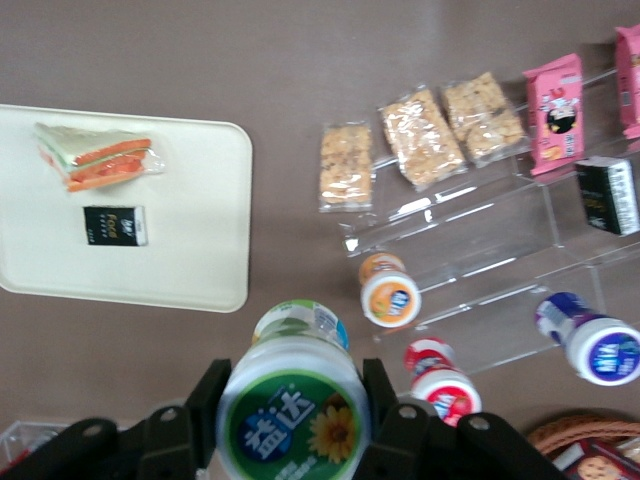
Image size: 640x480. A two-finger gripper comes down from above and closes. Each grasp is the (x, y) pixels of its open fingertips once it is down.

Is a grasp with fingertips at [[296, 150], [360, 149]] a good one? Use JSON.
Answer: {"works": false, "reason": "finger_hits_object"}

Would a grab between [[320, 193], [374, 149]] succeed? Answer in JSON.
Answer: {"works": false, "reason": "finger_hits_object"}

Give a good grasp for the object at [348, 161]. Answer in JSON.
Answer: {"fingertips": [[313, 166], [380, 166]]}

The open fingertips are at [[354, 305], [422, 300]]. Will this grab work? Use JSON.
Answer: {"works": true}

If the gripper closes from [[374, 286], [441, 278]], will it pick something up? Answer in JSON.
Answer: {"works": false, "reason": "finger_hits_object"}

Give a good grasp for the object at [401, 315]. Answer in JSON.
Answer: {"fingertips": [[352, 300], [423, 280]]}

